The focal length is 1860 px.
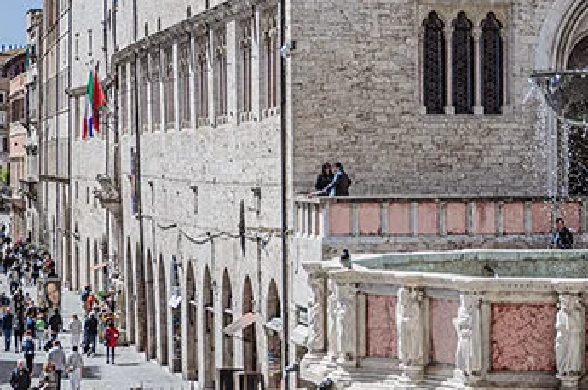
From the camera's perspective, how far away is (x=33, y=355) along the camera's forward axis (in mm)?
38561

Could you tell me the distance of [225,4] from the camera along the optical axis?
34816 mm

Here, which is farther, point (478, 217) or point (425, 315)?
point (478, 217)

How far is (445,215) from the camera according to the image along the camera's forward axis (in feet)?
92.4

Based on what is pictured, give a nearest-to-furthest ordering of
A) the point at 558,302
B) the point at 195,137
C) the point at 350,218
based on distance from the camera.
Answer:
1. the point at 558,302
2. the point at 350,218
3. the point at 195,137

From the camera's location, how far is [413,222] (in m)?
28.0

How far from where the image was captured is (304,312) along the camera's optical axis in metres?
29.2

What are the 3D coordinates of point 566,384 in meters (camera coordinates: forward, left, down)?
(14.36, -2.06, 1.43)

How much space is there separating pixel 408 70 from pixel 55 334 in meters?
16.3

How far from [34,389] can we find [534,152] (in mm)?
9331

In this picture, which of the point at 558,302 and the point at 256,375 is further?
the point at 256,375

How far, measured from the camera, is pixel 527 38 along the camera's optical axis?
30879mm

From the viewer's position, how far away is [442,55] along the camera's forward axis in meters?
30.8

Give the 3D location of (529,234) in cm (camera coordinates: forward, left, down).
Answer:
(2849, -355, 59)

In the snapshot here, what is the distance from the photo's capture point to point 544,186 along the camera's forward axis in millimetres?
31125

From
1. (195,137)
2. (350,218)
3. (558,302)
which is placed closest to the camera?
(558,302)

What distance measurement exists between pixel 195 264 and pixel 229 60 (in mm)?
5219

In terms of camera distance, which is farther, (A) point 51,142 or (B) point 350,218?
(A) point 51,142

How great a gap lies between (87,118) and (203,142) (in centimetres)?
1763

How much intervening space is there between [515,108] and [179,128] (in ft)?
38.9

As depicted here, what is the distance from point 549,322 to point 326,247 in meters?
13.2

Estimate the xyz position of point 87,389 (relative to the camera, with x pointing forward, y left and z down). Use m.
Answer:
(37.45, 4.15, 3.91)

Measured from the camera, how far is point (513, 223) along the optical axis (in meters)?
28.6
